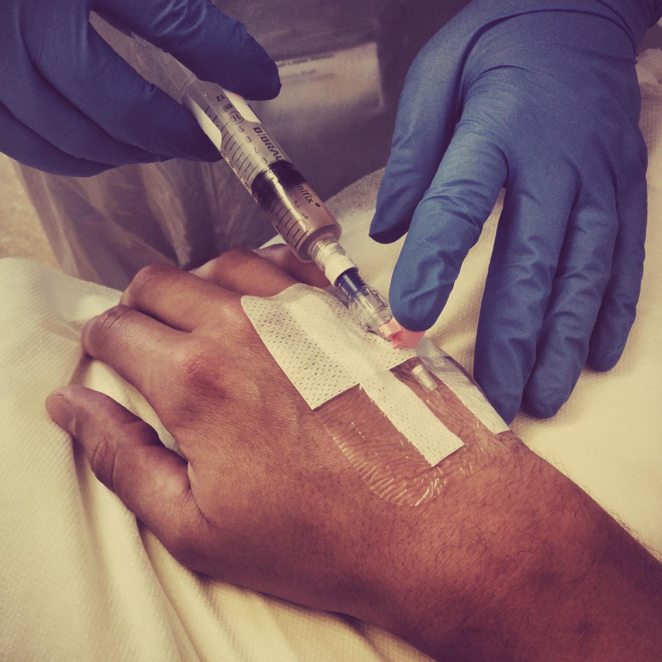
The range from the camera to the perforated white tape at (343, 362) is 0.239 m.
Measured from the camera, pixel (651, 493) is 0.234 m away.
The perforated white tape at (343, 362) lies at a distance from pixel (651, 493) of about 0.106 m.
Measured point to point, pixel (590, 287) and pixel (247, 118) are 0.139 m apart.
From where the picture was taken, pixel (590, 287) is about 0.257 m away.
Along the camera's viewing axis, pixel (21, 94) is 0.259 m out.
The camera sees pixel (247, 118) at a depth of 0.277 m.
